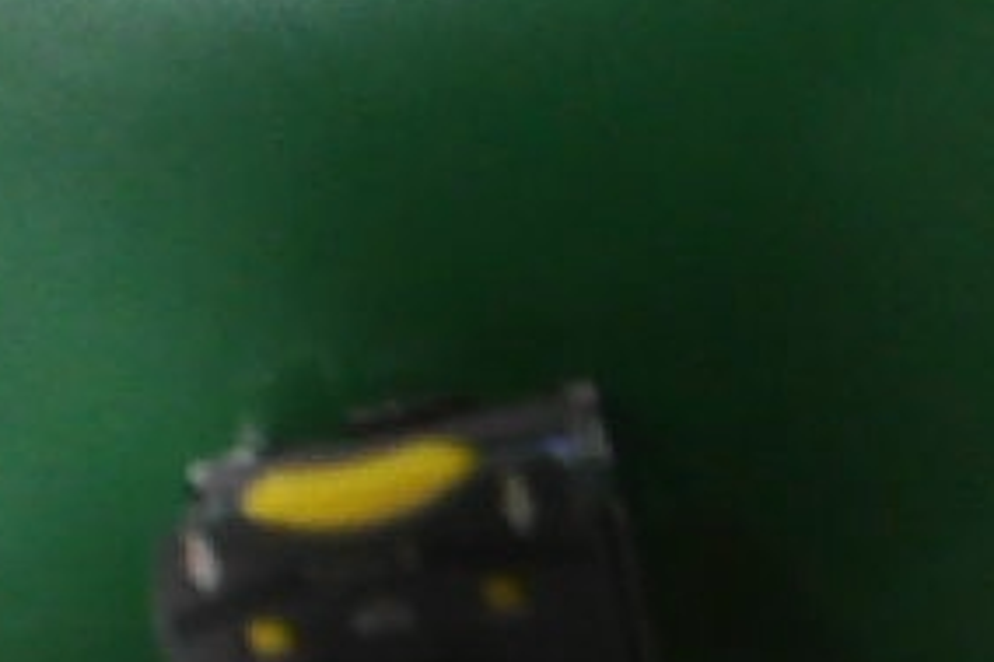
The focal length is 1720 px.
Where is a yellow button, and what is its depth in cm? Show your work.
Pixel: (344, 495)
Endpoints: (247, 511), (477, 468)
Size in pixels = √((477 − 247)² + (511 − 468)²) = 234 px
Physical size ≈ 1.6 cm
Distance = focal length × physical size / size in pixels = 1720 × 1.6 / 234 = 11.8 cm
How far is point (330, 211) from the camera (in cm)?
13.0
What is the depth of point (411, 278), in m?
0.131
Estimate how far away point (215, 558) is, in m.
0.120
